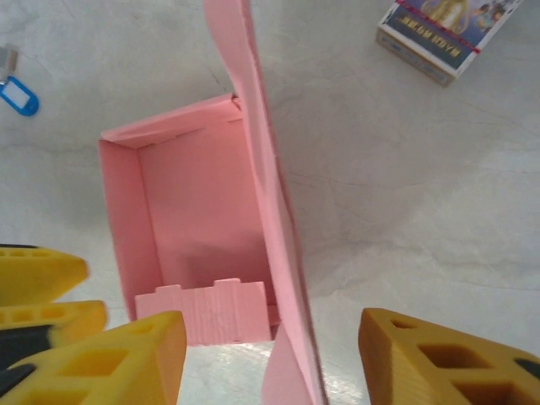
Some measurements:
1. Which side of the photo is the blue key tag seen at column 17, row 94 not on, right or left?
Right.
2. If this photo were rotated a quarter turn clockwise, would the blue key tag seen at column 17, row 94 end up above or below the small printed card packet seen at column 447, row 34?
Above.
